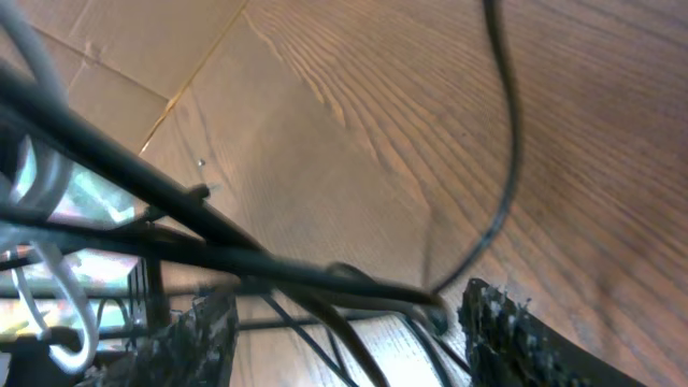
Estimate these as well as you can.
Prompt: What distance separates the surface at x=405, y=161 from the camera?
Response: 33.5cm.

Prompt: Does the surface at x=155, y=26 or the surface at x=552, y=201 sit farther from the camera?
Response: The surface at x=155, y=26.

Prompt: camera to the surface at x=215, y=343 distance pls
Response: 7.8cm.

